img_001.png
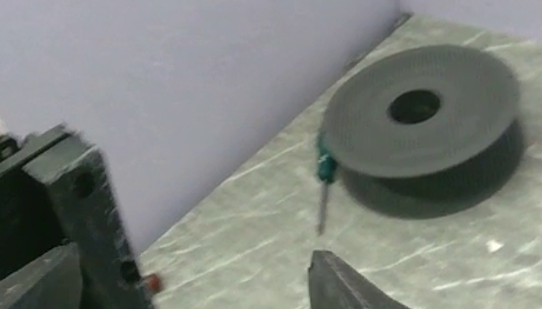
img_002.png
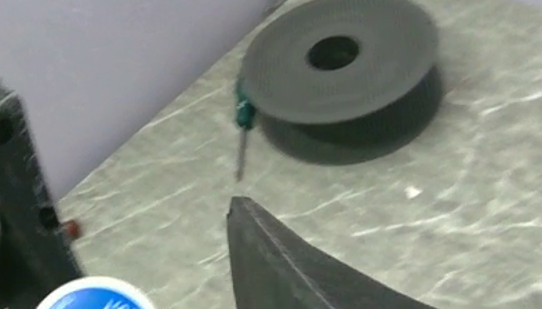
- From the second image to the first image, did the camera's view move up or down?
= up
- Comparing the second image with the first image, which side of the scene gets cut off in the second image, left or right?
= left
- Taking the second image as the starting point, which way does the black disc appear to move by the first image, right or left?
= right
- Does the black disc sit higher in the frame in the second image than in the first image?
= yes
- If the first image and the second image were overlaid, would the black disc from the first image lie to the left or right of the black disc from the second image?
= right
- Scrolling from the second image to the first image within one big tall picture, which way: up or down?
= up
